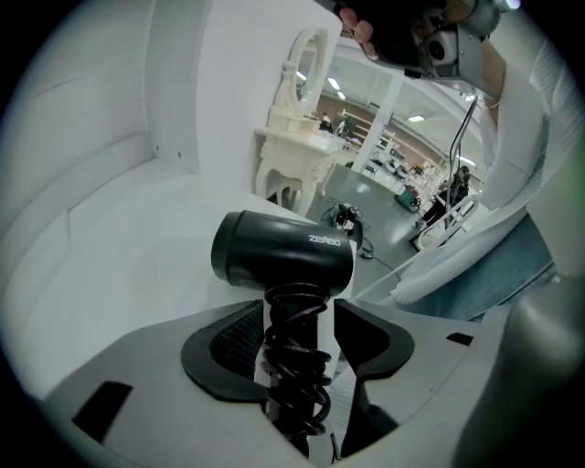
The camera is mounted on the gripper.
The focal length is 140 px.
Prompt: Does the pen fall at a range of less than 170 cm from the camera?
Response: This photo doesn't show any pen.

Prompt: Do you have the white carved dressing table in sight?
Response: Yes

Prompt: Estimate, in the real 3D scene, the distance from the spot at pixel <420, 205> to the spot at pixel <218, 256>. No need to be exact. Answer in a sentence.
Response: In the real scene, the spot at pixel <420, 205> and the spot at pixel <218, 256> are separated by 322 cm, point to point.

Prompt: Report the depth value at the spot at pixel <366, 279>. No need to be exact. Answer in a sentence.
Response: The camera is separated from the spot at pixel <366, 279> by 109 cm.

